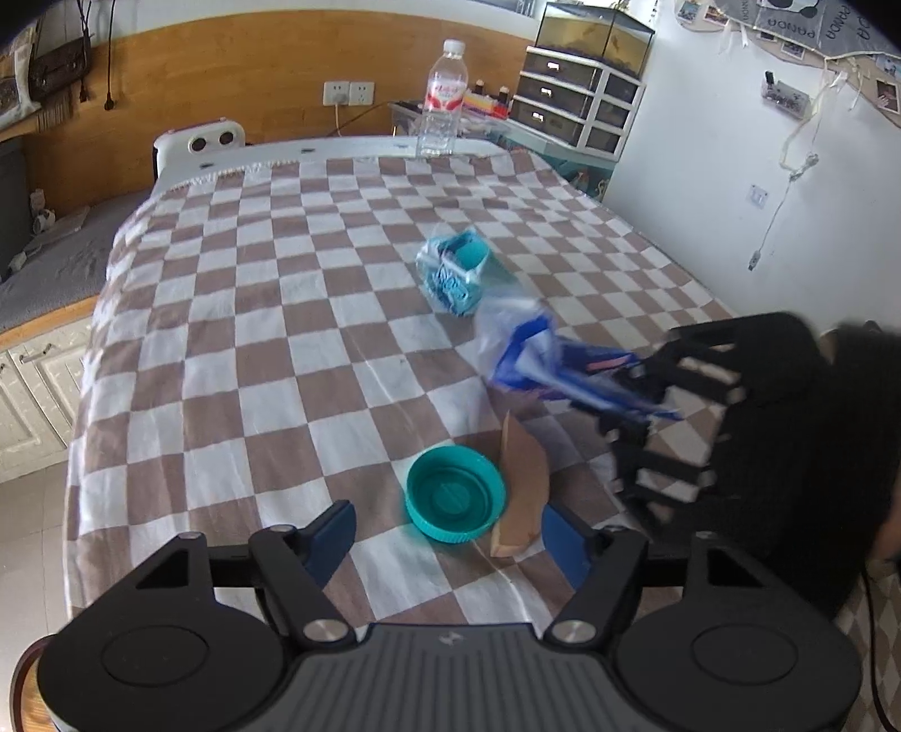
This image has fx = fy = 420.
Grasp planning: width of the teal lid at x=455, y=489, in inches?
Roughly 1.9 in.
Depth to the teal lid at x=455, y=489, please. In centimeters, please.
Roughly 21.0 cm.
